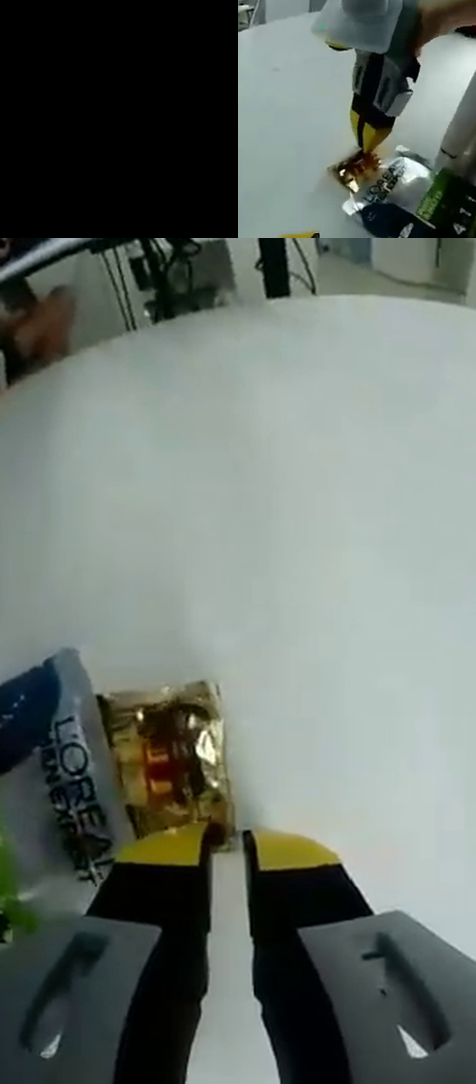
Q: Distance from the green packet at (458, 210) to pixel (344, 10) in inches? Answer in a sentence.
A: In the real scene, pixel (344, 10) and the green packet at (458, 210) are separated by 8.7 inches, point to point.
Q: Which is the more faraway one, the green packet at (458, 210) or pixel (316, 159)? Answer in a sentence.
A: Ranking the green packet at (458, 210) and pixel (316, 159) by depth, the farther comes out as pixel (316, 159).
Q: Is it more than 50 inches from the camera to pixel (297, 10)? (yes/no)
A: Yes.
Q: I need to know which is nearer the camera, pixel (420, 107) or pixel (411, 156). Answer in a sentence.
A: Comparing pixel (420, 107) and pixel (411, 156), the smaller distance from the camera belongs to pixel (411, 156).
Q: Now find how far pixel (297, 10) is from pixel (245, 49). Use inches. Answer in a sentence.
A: As the crow flies, pixel (245, 49) to pixel (297, 10) is 97.7 inches.
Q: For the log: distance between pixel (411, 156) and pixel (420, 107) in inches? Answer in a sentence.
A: The distance from pixel (411, 156) to pixel (420, 107) is 4.8 inches.
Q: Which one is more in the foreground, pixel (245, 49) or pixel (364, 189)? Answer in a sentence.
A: Of pixel (364, 189) and pixel (245, 49), the one nearer the lens is pixel (364, 189).
